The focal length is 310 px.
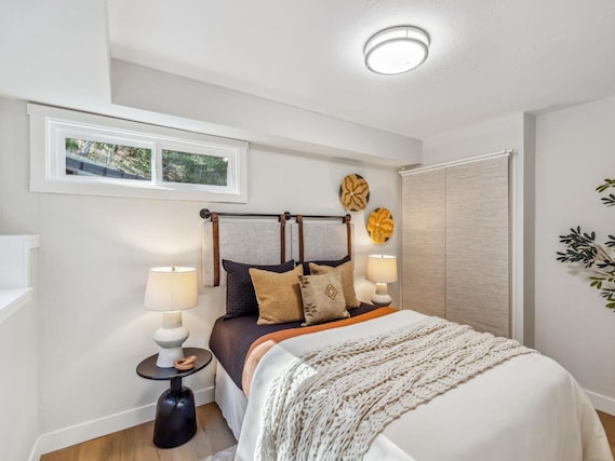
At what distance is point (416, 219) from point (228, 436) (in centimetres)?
278

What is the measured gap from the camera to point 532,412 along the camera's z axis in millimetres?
1222

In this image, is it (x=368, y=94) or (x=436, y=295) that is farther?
(x=436, y=295)

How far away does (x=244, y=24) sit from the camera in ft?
5.18

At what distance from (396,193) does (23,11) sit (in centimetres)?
341

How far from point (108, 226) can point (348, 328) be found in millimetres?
1821

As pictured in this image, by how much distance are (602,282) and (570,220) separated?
53cm

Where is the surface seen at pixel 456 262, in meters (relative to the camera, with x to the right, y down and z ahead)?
(1.54, 0.33, 3.10)

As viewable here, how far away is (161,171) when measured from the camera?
2.47 meters

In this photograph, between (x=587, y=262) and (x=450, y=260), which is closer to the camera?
(x=587, y=262)

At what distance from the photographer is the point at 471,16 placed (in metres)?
1.46

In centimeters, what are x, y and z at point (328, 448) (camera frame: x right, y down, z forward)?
(8, 81, 113)

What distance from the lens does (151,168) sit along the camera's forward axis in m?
2.46

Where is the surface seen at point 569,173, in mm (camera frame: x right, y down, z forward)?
(2217, -485, 2506)

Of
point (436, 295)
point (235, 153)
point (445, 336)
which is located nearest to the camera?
point (445, 336)

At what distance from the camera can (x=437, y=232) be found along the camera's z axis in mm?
3309

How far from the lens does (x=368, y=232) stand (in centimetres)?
355

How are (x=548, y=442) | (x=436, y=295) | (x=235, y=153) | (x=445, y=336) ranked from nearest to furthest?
(x=548, y=442), (x=445, y=336), (x=235, y=153), (x=436, y=295)

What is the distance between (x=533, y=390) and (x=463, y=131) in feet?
8.43

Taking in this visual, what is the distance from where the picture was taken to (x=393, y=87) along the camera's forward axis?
2.22 metres

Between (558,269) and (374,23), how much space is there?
2515 millimetres

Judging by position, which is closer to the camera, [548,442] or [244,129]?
[548,442]

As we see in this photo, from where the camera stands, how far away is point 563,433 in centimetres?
137
